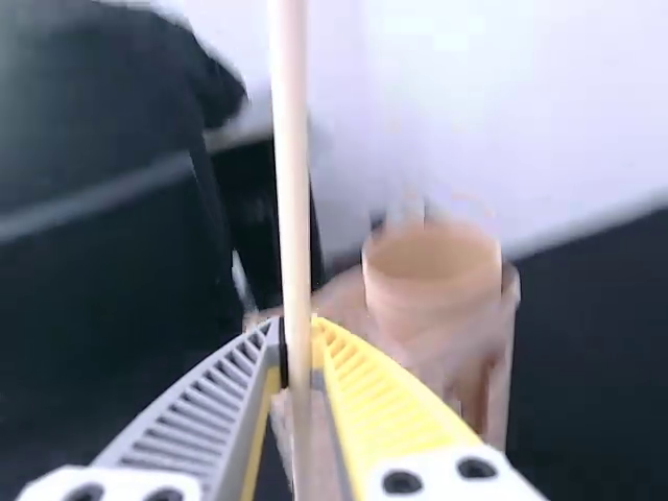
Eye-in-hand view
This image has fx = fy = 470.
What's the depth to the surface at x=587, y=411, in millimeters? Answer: 391 millimeters.
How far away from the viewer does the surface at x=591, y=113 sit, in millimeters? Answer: 709 millimeters.
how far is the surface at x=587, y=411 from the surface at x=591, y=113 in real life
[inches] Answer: 19.5 inches.
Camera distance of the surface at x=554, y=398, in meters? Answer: 0.408 meters.
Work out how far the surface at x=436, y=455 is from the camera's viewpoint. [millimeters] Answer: 75 millimeters.
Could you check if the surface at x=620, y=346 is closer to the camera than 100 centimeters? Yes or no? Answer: Yes.
